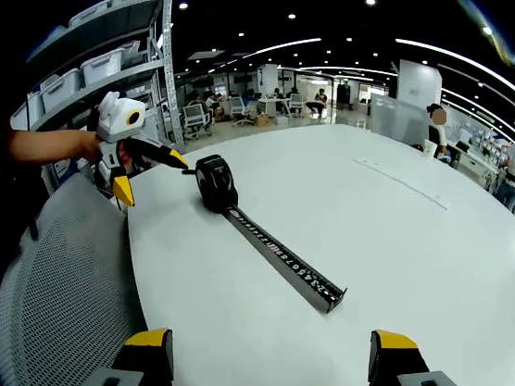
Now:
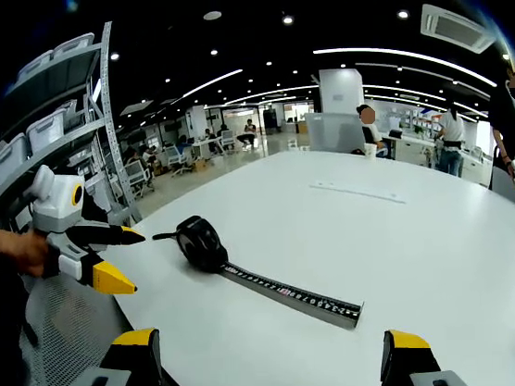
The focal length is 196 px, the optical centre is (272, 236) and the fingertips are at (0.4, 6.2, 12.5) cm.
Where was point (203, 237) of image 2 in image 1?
[215, 174]
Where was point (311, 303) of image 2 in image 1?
[293, 268]
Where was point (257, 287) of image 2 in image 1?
[250, 236]
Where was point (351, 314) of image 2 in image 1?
[328, 296]
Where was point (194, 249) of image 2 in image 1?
[206, 185]
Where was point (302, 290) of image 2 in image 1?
[291, 252]
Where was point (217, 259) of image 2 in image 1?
[225, 200]
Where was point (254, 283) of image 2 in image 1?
[249, 231]
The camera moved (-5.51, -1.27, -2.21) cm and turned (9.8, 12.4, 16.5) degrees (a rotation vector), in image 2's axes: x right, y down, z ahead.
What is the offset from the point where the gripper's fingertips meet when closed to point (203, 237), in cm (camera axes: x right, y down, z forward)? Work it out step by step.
Same point in image 1: (215, 174)
Lens distortion: small
With the camera's turn undone = (215, 174) rotated by (-9.8, -12.4, -16.5) degrees = (156, 231)
Parallax in x = 156 - 203 = -47 px
Pixels from centre = 156 - 272 = -116 px
Depth = (focal length × move right - pixels from centre × move ahead) / parallax = (196 × (-5.51) - (-116) × (-2.21)) / (-47) = (-1079.96 - 256.36) / (-47) = -1336.32 / (-47) = 28.4 cm
Right of the camera ≈ -10.4 cm
Down from the camera ≈ 0.2 cm
From the fingertips = (right, down, depth) - fingertips = (-10.4, 0.2, 28.4) - (0.4, 6.2, 12.5) = (-10.8, -6.0, 15.9) cm
Between the fingers? no
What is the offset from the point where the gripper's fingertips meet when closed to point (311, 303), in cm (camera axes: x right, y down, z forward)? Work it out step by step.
Same point in image 1: (293, 268)
Lens distortion: small
With the camera's turn undone = (293, 268) rotated by (-9.8, -12.4, -16.5) degrees = (264, 302)
Parallax in x = 264 - 311 = -47 px
Pixels from centre = 264 - 272 = -8 px
Depth = (focal length × move right - pixels from centre × move ahead) / parallax = (196 × (-5.51) - (-8) × (-2.21)) / (-47) = (-1079.96 - 17.68) / (-47) = -1097.64 / (-47) = 23.4 cm
Right of the camera ≈ 5.0 cm
Down from the camera ≈ 8.5 cm
From the fingertips = (right, down, depth) - fingertips = (5.0, 8.5, 23.4) - (0.4, 6.2, 12.5) = (4.6, 2.3, 10.9) cm
Between the fingers? no
